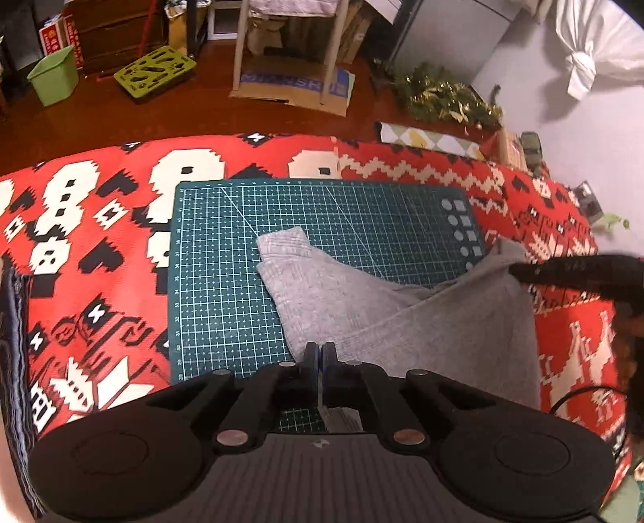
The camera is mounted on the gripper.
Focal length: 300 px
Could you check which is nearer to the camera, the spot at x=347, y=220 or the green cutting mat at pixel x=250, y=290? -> the green cutting mat at pixel x=250, y=290
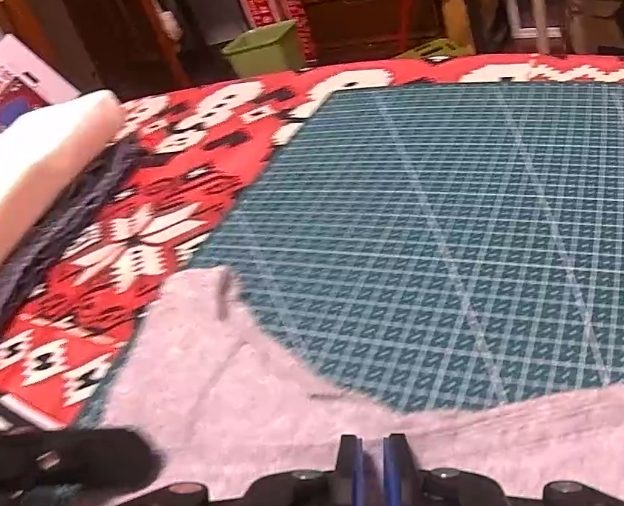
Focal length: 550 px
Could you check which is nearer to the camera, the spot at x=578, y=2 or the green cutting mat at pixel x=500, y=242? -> the green cutting mat at pixel x=500, y=242
